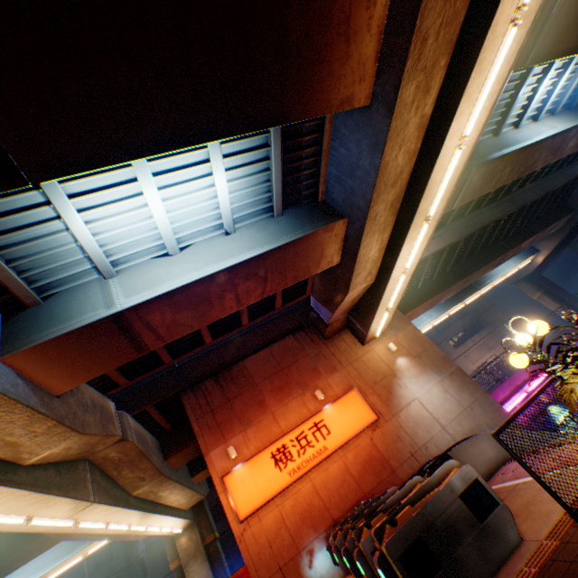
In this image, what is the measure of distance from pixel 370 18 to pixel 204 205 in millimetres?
5581

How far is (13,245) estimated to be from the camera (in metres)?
6.38

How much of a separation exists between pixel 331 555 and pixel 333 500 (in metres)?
1.59

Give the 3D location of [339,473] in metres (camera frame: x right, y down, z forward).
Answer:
(1.99, 7.32, 11.45)

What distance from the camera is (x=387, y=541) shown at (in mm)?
4223

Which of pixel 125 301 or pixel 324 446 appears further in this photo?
pixel 324 446

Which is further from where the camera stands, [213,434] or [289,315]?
[289,315]

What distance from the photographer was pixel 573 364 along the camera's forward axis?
460cm

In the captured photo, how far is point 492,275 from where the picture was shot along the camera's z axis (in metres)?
30.9

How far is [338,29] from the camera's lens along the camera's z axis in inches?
220

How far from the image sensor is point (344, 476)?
11.4m

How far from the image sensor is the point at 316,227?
30.6 feet

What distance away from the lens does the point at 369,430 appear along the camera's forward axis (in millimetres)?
12492

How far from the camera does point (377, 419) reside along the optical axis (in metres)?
12.8

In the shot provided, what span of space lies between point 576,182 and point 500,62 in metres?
33.9

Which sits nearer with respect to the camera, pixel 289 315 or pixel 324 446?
pixel 324 446

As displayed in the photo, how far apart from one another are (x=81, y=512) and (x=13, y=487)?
420cm

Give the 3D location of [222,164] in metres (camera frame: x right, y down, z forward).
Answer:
(-1.70, -3.18, 7.41)

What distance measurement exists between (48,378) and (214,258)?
16.9ft

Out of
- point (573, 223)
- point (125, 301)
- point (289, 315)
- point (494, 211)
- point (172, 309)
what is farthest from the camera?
point (573, 223)

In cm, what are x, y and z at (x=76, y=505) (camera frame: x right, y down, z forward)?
(-696, 708, 945)

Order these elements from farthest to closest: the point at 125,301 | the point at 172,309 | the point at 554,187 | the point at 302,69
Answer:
the point at 554,187
the point at 172,309
the point at 125,301
the point at 302,69

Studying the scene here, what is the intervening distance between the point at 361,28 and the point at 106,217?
6.99 m
